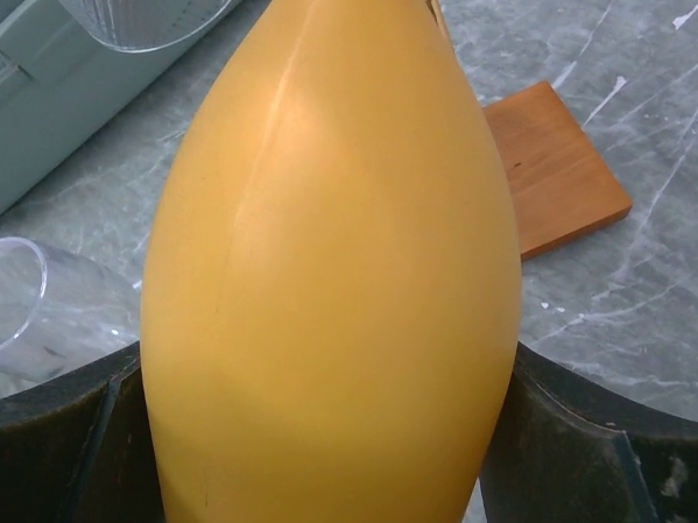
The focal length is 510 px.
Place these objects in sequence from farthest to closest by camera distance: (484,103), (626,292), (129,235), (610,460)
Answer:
(129,235) > (484,103) > (626,292) > (610,460)

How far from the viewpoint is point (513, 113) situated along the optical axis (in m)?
0.379

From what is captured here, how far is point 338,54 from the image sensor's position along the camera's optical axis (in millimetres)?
68

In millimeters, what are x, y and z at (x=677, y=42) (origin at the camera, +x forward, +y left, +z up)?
(388, -258, 172)

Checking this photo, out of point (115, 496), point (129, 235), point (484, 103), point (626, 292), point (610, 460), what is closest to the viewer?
point (610, 460)

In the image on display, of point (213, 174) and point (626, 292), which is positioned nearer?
point (213, 174)

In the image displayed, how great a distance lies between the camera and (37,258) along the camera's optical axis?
0.789 ft

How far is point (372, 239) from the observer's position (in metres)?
0.068

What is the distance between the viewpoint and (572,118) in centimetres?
36.5

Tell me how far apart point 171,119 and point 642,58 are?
416 mm

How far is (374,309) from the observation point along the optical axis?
0.069 m

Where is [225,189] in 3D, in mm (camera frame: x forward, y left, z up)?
(70, 17, 10)

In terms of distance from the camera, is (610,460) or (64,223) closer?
(610,460)

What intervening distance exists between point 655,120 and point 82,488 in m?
0.422

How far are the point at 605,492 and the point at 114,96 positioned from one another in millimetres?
527

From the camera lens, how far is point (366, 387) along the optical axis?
0.070 m

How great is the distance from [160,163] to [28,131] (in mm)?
113

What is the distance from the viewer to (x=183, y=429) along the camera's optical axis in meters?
0.078

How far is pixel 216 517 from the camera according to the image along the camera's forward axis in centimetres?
7.9

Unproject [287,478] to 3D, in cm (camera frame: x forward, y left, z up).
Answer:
(7.3, 0.9, -3.1)

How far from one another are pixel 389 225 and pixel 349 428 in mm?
29

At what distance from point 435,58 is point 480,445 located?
65mm

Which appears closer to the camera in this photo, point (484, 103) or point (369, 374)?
point (369, 374)
